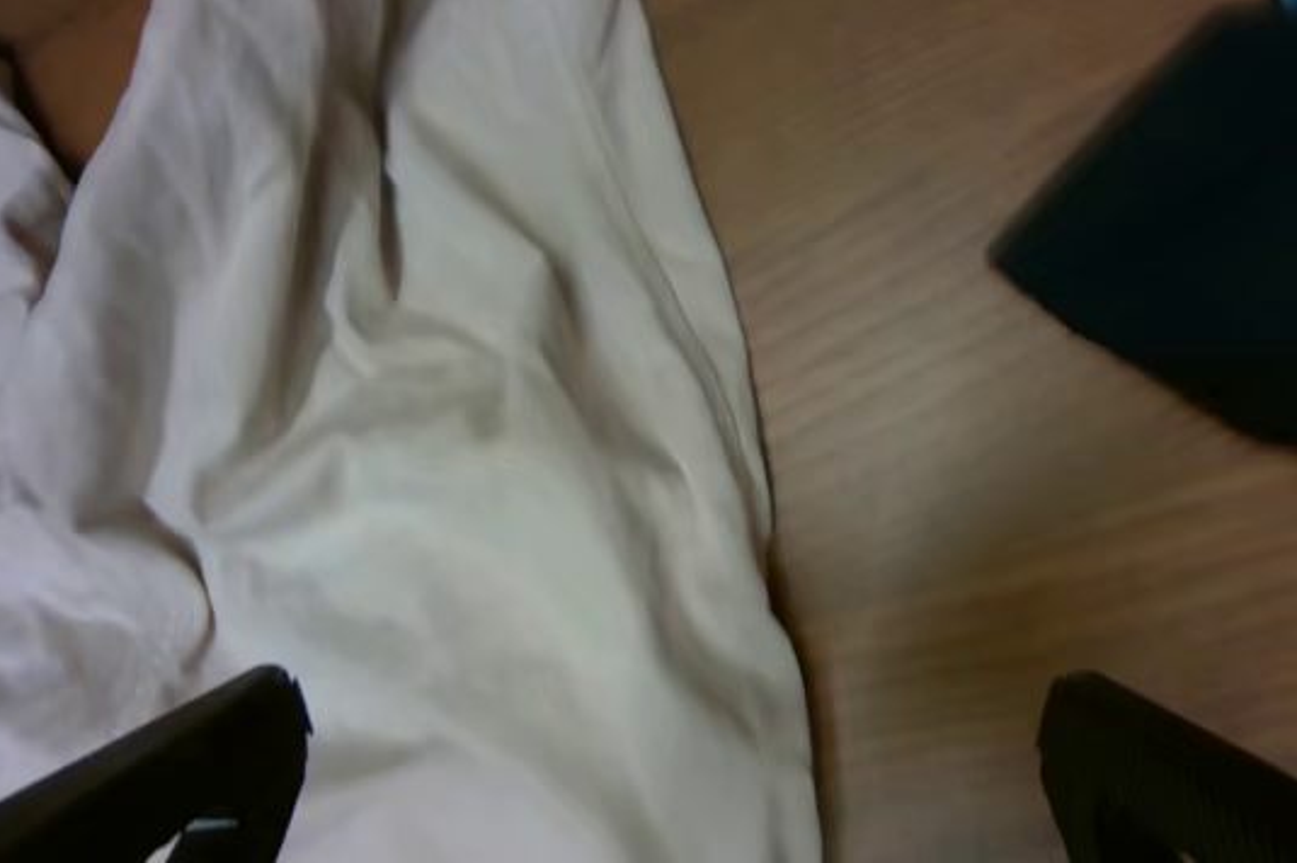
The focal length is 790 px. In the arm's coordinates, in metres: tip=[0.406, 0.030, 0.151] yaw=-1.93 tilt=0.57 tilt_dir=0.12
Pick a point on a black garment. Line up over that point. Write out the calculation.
Black garment: pixel (1230, 243)
Going straight down, the gripper lands at: (818, 571)
Error right in the image ~ 0.112 m
Error up in the image ~ 0.093 m
Image right, in the arm's axes = (cos(yaw), sin(yaw)) = (cos(-1.93), sin(-1.93)) = (-0.352, -0.936)
Image up, in the arm's axes = (-sin(yaw), cos(yaw)) = (0.936, -0.352)
Move = error right * image right + error up * image up = 0.112 * (-0.352, -0.936) + 0.093 * (0.936, -0.352) = (0.048, -0.138) m
Target = tip + move = (0.406, 0.030) + (0.048, -0.138) = (0.454, -0.108) m
Distance to move = sqrt(0.048**2 + (-0.138)**2) = 0.146 m
Lined up to begin with (within 0.02 m)? 0.146 >= 0.02, so no
